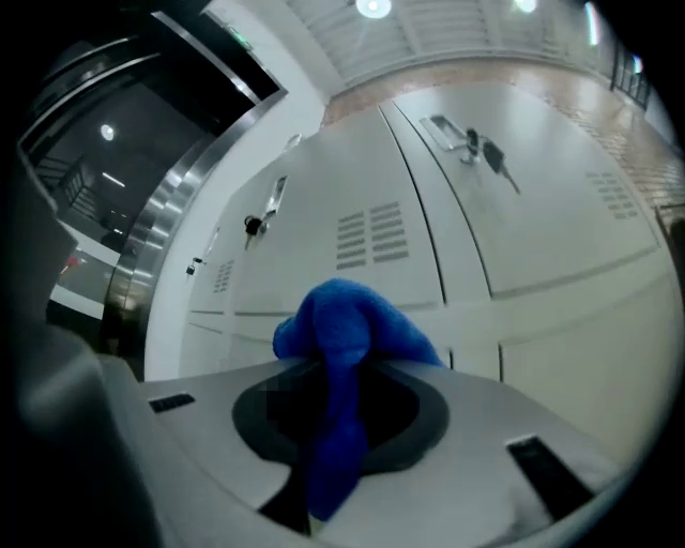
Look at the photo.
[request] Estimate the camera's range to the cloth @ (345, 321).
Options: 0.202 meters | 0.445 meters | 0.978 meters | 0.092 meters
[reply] 0.092 meters
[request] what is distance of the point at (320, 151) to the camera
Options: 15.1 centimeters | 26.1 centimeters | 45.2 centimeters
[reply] 26.1 centimeters
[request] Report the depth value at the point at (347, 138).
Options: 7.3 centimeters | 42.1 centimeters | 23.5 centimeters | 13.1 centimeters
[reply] 23.5 centimeters
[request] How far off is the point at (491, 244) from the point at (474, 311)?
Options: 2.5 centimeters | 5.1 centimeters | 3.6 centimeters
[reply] 5.1 centimeters
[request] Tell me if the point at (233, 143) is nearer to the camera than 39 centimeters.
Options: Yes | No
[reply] No
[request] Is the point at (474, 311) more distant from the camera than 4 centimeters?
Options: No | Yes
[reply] Yes
